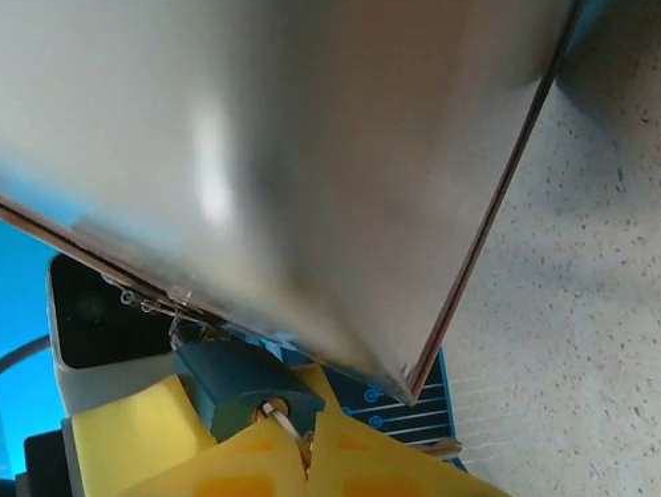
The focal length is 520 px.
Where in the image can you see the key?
[288, 423]

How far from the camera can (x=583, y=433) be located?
29.3 cm

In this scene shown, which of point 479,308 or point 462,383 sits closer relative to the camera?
point 479,308

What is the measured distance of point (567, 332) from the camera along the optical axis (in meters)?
0.292

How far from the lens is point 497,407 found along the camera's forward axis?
445 mm

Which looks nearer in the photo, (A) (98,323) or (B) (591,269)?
(A) (98,323)

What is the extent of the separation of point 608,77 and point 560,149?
0.053 metres

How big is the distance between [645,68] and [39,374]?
28.21 inches

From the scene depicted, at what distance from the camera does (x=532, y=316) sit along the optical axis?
1.104 ft

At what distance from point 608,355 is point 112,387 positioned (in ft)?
0.728

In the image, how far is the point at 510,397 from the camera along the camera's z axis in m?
0.409

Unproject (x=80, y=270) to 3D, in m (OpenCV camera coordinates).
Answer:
(-0.087, 0.008, 0.175)

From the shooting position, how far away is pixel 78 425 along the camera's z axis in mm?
110

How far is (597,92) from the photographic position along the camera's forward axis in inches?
8.82

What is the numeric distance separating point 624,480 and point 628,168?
0.153 meters

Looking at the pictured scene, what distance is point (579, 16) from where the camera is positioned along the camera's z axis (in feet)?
0.741

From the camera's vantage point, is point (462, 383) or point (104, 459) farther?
point (462, 383)

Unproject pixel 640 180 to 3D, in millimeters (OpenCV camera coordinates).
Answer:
(120, -27, 208)
